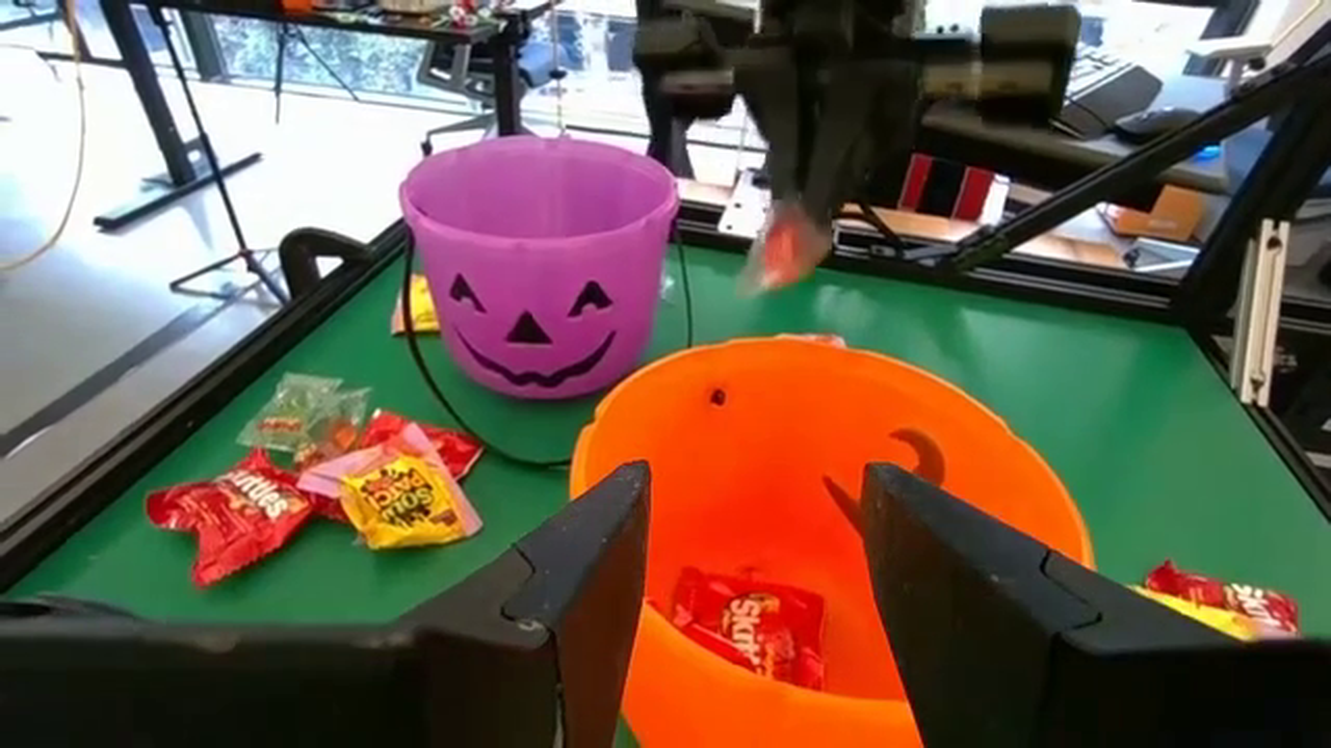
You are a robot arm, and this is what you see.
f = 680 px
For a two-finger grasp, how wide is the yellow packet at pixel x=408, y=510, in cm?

5.6 centimetres

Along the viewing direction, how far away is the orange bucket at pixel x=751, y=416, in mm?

321 millimetres

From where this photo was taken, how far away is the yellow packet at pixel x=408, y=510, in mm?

359 millimetres

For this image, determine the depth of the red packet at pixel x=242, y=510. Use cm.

35.4 centimetres

